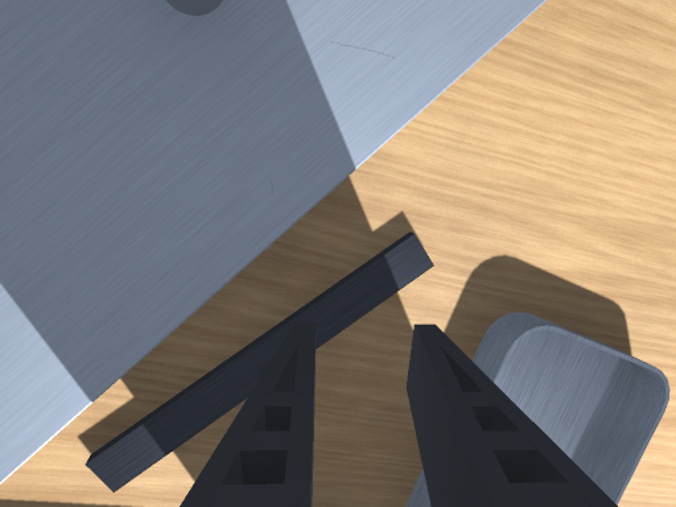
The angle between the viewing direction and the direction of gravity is 15 deg.
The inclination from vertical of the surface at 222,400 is 90 deg.
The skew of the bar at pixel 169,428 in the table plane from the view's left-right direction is 33 deg.
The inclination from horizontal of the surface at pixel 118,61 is 0 deg.
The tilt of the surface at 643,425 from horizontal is 90 deg.
